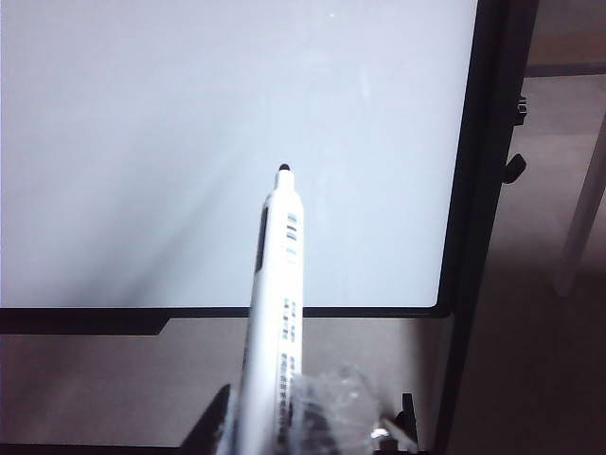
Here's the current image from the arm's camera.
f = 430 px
lens-to-point (28, 377) distance (meters): 1.34
point (543, 212) to point (381, 271) dist (meters): 1.49
far object point (590, 44) vs point (173, 385): point (590, 44)
3D dist point (28, 377) to point (111, 404) (meters): 0.32
